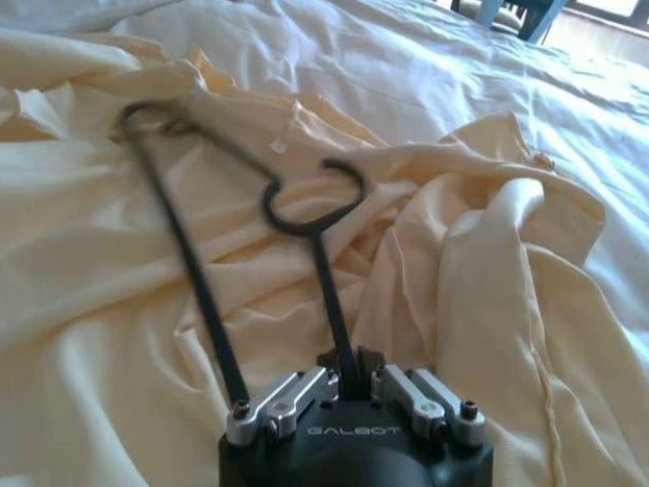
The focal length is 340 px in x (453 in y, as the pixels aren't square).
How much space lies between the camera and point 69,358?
182 millimetres

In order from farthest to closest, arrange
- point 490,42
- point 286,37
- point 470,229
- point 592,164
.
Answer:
point 490,42
point 286,37
point 592,164
point 470,229

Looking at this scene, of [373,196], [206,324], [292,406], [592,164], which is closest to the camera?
[292,406]

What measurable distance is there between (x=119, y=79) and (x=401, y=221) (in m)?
0.328

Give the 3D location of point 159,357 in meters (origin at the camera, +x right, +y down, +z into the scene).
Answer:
(-0.094, 0.049, 0.193)

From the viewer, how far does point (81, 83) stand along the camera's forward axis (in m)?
0.355

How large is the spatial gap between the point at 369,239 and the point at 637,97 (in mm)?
923

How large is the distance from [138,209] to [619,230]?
0.467 metres

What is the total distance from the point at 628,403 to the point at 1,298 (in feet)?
1.239

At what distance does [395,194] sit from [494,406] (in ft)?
0.467

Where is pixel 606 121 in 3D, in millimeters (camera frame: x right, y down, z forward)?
(503, -163, 601)

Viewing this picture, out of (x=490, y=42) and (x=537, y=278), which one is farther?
(x=490, y=42)

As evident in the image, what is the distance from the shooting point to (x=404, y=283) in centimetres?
23.0

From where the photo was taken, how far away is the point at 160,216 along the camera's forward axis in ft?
0.872

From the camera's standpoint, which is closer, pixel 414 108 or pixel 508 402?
pixel 508 402

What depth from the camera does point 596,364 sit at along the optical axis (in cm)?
22.1

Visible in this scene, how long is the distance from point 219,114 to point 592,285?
34.3 cm

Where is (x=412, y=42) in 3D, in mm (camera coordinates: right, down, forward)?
(197, -339, 764)

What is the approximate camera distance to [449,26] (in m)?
1.002

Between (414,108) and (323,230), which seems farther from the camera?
(414,108)

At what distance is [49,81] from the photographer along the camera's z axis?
33.5cm

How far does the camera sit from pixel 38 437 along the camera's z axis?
0.152m

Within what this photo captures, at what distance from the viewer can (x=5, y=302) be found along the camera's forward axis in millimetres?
190
